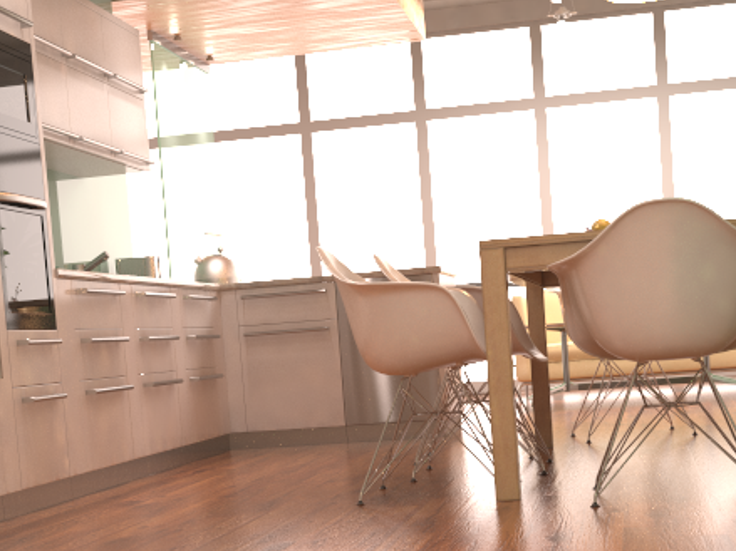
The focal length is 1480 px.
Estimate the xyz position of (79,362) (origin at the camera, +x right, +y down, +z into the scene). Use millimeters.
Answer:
(-1151, 348, 5895)

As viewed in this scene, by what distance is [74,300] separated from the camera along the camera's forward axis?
5912mm

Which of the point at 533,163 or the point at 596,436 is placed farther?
the point at 533,163

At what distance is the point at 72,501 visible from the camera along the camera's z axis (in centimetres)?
562

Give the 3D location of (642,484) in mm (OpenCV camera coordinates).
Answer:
(891, 677, 4761)

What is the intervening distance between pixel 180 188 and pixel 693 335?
6241 mm

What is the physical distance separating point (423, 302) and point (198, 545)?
1.15 m

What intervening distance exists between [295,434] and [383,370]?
3.13 m

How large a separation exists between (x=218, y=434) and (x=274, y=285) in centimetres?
85

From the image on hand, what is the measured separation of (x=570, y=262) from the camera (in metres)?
4.34

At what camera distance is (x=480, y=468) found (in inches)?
228

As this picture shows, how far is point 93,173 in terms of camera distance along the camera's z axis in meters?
8.00

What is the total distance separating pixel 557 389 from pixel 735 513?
6115 mm

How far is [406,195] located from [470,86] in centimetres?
106

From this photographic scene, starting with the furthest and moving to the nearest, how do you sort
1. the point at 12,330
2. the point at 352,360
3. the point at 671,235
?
the point at 352,360, the point at 12,330, the point at 671,235

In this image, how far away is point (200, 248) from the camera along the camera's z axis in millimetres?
10394

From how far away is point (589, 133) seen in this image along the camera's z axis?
12.8 metres

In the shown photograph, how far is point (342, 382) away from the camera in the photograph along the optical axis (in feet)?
25.9

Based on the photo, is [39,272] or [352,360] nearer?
[39,272]

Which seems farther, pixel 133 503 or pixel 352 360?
pixel 352 360

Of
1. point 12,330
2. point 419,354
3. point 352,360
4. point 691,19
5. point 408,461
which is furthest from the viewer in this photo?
point 691,19

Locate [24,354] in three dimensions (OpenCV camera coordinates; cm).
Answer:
(-125, 29, 537)

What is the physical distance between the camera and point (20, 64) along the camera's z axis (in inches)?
222
